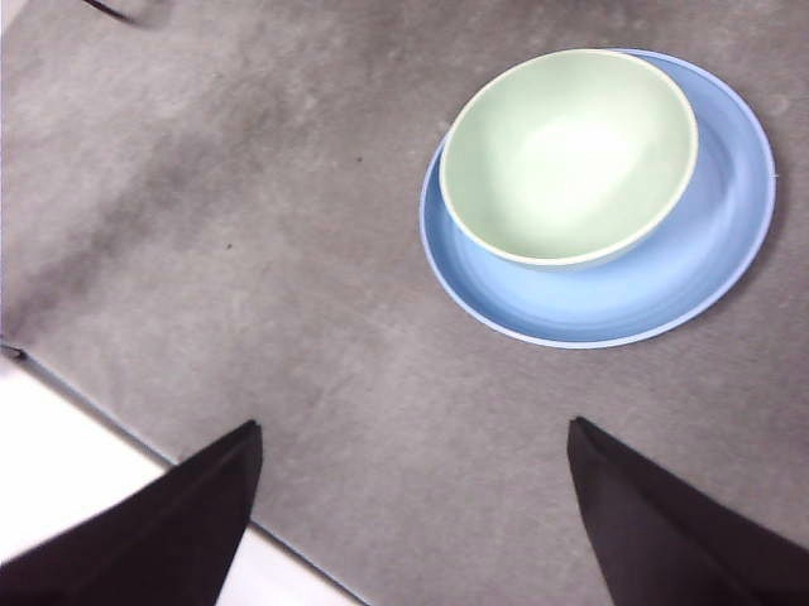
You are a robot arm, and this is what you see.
The alignment correction needed for the green bowl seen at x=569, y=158 in the gripper frame is 0.10 m right and 0.02 m up.
The camera sees the blue plate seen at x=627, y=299 at a depth of 0.33 m.
Measured sideways from the fingers, the position of the blue plate is 0.12 m right.
Looking down the gripper's axis, the fingertips are behind the green bowl by 0.28 m.
